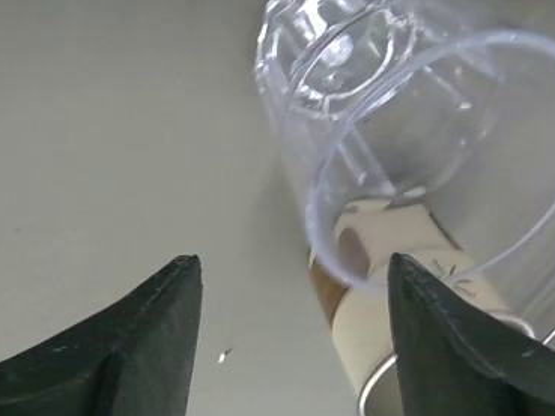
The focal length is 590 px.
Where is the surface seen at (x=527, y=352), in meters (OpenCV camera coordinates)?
(0.036, 0.021, 0.084)

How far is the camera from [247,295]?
11.56 inches

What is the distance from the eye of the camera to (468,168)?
0.281 m

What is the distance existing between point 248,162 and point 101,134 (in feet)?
0.196

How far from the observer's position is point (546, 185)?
30.4 centimetres

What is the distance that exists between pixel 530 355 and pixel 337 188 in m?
0.184

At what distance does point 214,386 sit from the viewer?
33.4 centimetres

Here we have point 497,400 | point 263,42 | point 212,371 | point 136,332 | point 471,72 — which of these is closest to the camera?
point 497,400

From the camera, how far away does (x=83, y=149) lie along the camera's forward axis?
21.9cm

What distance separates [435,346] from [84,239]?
0.184 m

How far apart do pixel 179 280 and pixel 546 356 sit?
0.236 feet

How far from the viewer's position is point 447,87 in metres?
0.246

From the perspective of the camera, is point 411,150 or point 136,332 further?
point 411,150

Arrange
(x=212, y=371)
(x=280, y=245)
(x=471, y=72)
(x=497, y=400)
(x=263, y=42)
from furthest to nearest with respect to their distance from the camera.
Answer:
(x=212, y=371), (x=280, y=245), (x=471, y=72), (x=263, y=42), (x=497, y=400)

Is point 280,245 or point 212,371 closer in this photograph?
point 280,245

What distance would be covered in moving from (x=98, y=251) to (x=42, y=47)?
0.093 meters

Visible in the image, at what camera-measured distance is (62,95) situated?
204 mm

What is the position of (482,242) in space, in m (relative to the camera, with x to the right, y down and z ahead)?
(0.112, 0.019, 0.318)

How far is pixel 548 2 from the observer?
23.3 cm

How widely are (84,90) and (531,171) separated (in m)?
0.216

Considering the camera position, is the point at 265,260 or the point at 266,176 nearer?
the point at 266,176

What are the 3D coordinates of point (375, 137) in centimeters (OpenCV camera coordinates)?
(4.2, -3.1, 25.3)

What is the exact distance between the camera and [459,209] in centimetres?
29.7
